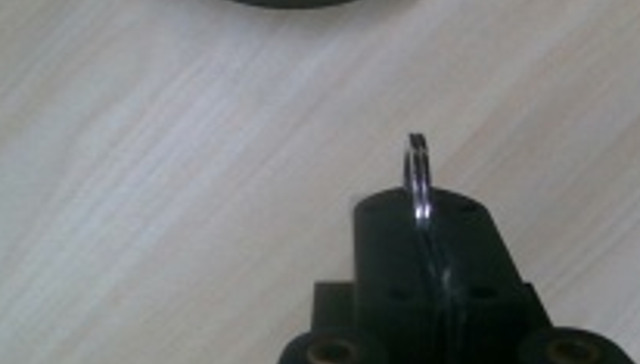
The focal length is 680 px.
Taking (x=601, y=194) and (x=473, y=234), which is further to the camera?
(x=601, y=194)

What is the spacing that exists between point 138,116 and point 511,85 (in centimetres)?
13.0

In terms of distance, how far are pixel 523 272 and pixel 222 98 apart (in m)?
0.12

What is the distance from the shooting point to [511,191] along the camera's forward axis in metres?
0.24

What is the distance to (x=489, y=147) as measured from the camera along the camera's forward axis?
238 millimetres

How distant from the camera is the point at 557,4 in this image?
23.7 centimetres

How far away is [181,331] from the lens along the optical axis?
23.8 cm

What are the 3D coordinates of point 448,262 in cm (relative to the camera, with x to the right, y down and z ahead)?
(1.7, 1.1, 8.9)

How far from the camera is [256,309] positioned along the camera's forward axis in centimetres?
23.8

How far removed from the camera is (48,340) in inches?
9.33

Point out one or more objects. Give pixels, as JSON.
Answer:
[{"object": "thin metal key ring", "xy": [417, 163]}]

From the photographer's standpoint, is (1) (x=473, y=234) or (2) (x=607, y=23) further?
(2) (x=607, y=23)

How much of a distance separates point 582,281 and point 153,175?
15.7cm

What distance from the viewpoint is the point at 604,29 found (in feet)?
0.78

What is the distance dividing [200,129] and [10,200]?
69mm

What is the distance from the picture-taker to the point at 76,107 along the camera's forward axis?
0.23m

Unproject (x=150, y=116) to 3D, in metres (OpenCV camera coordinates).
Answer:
(-0.058, -0.022, 0.235)

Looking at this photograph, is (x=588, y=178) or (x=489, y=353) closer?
(x=489, y=353)
